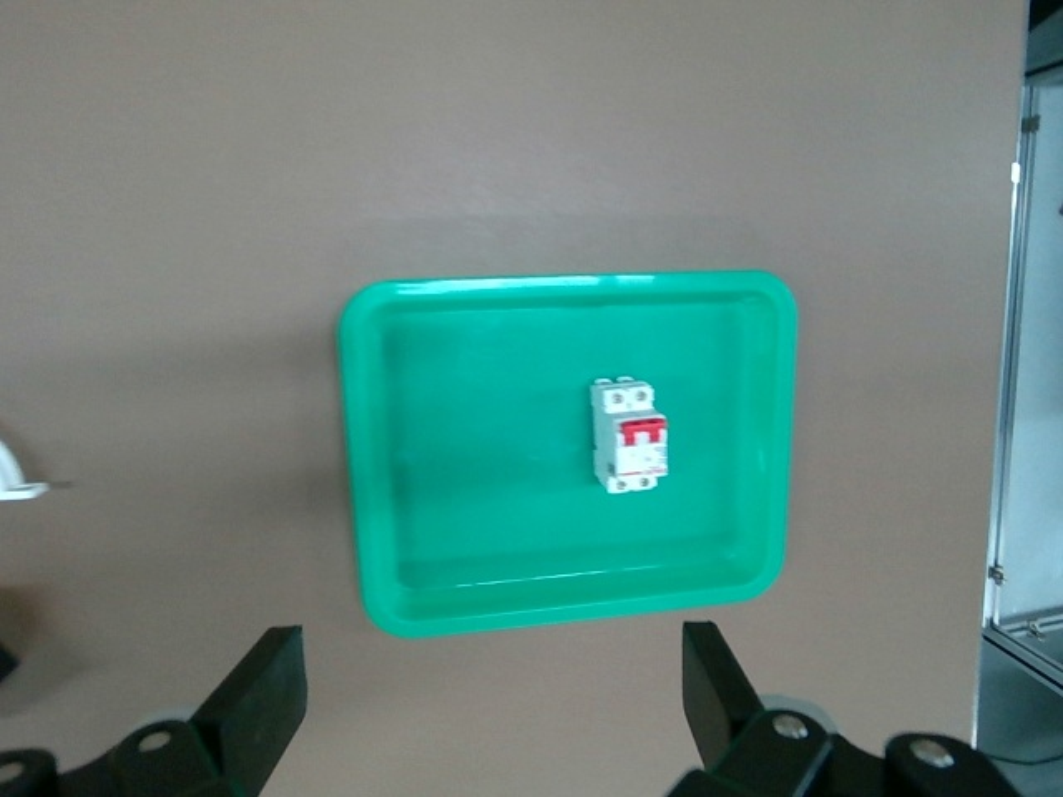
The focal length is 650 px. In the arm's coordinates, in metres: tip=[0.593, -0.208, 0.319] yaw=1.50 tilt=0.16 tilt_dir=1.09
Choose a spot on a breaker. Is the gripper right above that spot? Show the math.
Breaker: at (631, 435)
Going straight down, the gripper lands at: (453, 405)
Offset right in the image: about 0.116 m
Offset up in the image: about -0.013 m
Image right, in the arm's axes = (cos(yaw), sin(yaw)) = (cos(1.50), sin(1.50)) = (0.071, 0.997)
Image up, in the arm's axes = (-sin(yaw), cos(yaw)) = (-0.997, 0.071)
Move = offset right * image right + offset up * image up = 0.116 * (0.071, 0.997) + (-0.013) * (-0.997, 0.071) = (0.021, 0.115) m
Target = tip + move = (0.593, -0.208) + (0.021, 0.115) = (0.614, -0.093) m
Distance to move = sqrt(0.021^2 + 0.115^2) = 0.117 m
Lined up (within 0.02 m)? 0.117 >= 0.02, so no
